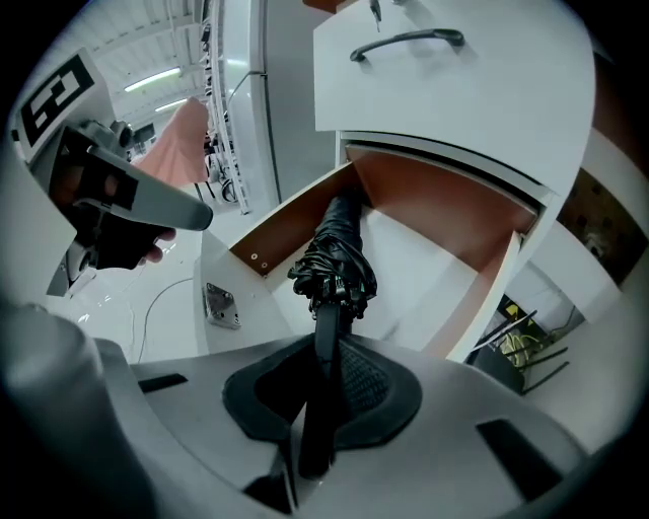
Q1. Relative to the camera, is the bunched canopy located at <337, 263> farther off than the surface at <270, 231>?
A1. No

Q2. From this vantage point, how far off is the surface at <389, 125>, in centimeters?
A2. Maybe 12 cm.

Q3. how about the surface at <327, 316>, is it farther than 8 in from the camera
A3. No

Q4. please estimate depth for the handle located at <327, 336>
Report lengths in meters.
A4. It's about 0.10 m away.

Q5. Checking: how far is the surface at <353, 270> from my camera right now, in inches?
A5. 5 in from the camera.

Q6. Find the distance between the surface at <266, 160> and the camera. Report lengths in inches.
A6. About 18 in.

